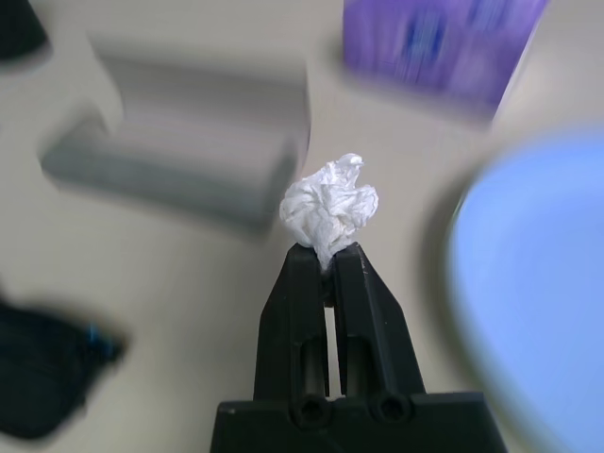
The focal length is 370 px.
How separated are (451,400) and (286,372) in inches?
1.24

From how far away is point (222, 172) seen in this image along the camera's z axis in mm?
217

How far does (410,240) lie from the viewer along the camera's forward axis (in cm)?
18.2

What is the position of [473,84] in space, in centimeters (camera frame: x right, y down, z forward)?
(11.5, -9.3, 24.1)

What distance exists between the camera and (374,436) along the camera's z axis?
0.189ft

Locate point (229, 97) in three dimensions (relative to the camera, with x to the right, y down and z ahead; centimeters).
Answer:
(-4.8, -9.2, 26.3)

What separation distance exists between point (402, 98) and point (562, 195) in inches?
4.47

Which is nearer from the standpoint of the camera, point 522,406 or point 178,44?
point 522,406

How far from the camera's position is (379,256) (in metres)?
0.178

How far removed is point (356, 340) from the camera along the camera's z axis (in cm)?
8.3

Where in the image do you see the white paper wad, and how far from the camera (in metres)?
(330, 209), 0.114 metres

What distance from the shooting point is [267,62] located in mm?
287

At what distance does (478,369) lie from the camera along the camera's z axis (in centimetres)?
14.4

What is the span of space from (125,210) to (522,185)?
0.699 feet

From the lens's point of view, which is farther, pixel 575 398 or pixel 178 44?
pixel 178 44

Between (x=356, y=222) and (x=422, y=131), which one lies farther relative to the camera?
(x=422, y=131)

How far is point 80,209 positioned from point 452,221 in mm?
204

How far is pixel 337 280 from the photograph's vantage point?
10.1 cm
